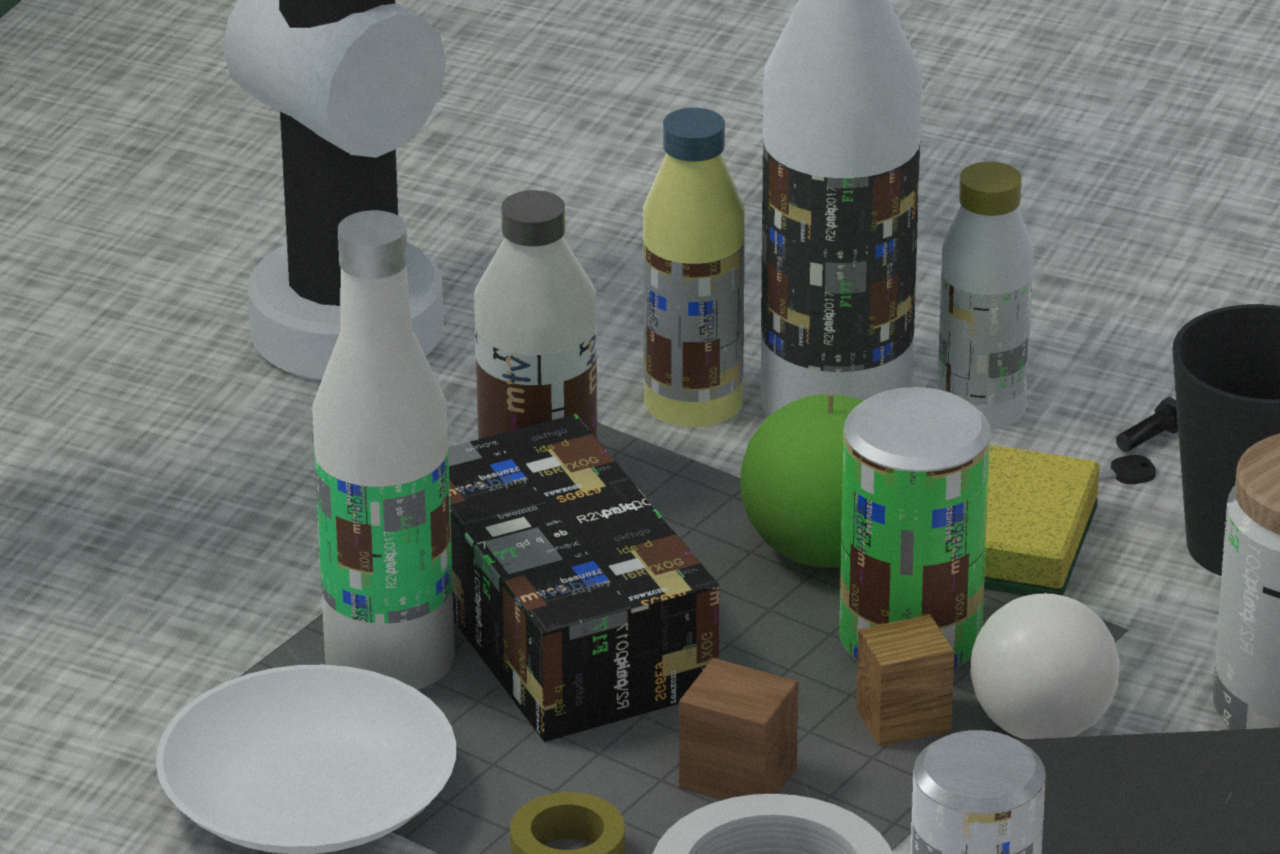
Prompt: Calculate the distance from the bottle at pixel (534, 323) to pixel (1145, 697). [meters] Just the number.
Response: 0.33

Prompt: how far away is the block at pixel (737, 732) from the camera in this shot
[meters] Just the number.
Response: 2.11

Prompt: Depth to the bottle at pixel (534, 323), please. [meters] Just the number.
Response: 2.25

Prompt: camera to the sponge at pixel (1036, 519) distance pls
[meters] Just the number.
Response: 2.27

